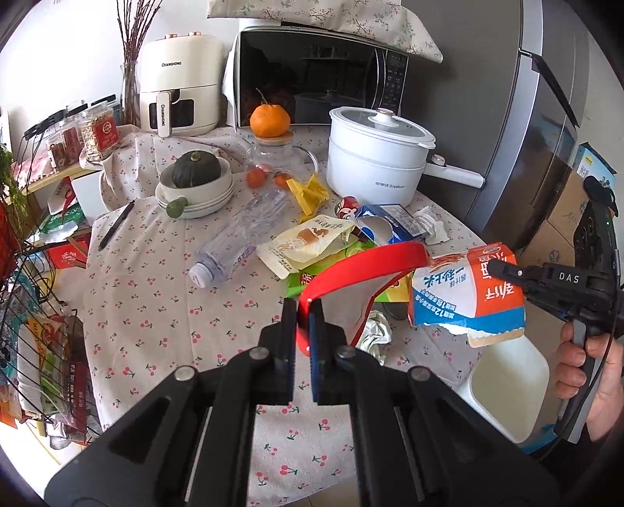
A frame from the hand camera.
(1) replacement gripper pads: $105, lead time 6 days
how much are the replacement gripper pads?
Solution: The replacement gripper pads cost $105.
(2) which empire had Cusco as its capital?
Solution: The Inca Empire
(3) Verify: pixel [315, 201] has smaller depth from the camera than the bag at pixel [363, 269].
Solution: nope
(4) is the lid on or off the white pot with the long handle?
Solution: The lid is on the pot.
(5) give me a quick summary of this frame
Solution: A black two-jaw gripper is over a cluttered kitchen table with empty wrappers, a plastic bottle and cookware, with a microwave and fridge behind.
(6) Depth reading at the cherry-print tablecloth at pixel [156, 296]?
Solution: roughly 297 millimeters
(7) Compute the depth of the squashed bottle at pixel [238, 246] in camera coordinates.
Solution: roughly 332 millimeters
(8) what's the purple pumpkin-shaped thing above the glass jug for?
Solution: It's orange, not purple; purpose isn't clear.
